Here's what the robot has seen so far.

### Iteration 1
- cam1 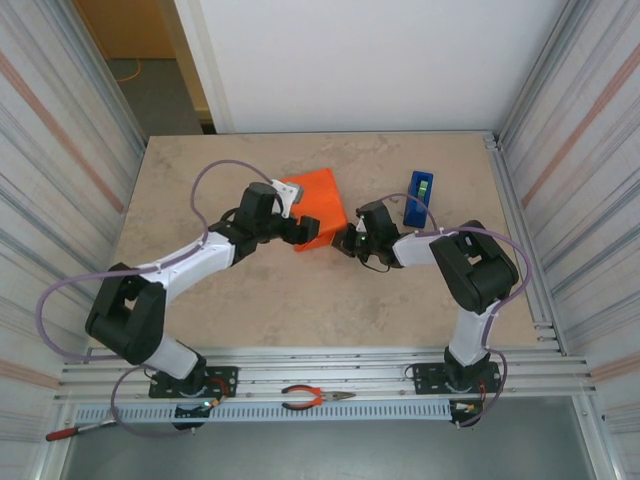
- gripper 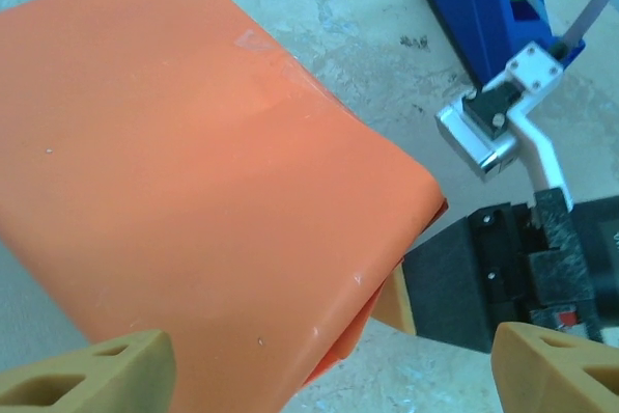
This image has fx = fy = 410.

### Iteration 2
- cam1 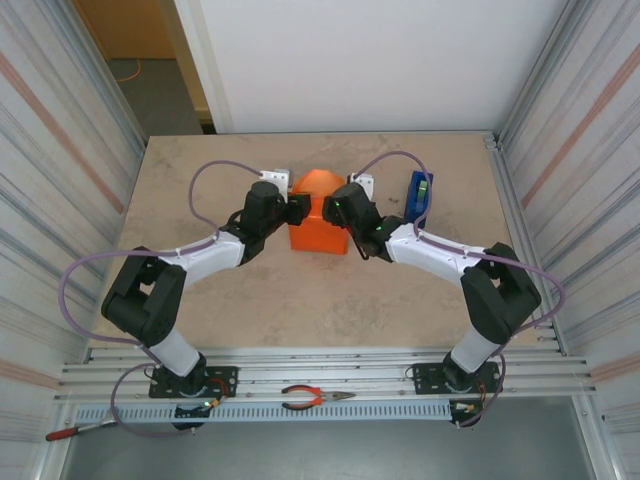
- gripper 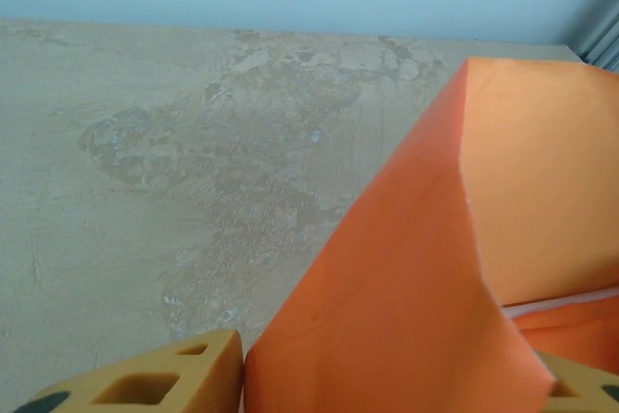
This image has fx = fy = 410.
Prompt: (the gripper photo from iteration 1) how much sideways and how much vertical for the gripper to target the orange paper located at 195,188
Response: 5.4 centimeters to the left and 0.3 centimeters up

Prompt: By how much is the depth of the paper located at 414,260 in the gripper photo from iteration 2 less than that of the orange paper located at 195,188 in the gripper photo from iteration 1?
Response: 10.0 centimeters

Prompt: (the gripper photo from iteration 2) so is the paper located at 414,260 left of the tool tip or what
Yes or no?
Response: no

